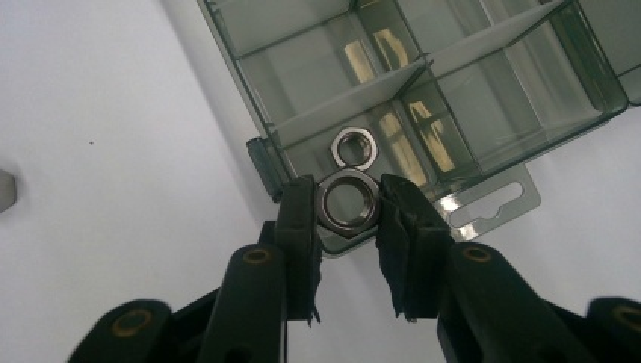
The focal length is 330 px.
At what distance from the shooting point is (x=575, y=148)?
166 millimetres

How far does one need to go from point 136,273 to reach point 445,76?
174 mm

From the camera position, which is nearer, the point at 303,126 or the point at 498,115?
the point at 303,126

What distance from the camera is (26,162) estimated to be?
0.484ft

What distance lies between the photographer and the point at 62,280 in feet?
0.477

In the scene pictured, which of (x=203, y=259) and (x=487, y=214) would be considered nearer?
(x=487, y=214)

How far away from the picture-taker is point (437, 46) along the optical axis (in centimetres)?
16.3

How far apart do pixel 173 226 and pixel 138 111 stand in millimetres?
56

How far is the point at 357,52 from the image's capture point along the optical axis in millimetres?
160

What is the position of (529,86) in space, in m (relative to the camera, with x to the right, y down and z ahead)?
(0.106, -0.048, 0.164)

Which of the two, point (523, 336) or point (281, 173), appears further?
point (281, 173)

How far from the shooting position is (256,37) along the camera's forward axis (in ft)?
0.474

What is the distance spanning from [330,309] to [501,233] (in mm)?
91

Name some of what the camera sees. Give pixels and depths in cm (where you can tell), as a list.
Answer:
- smaller nut [356,147]: 14.7 cm
- box [348,102]: 12.6 cm
- steel hex nut [348,204]

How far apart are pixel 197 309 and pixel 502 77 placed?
0.563 feet

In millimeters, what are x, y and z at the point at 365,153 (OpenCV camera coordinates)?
(19, -12, 142)

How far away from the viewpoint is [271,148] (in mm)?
117

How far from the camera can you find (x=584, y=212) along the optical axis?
165 millimetres
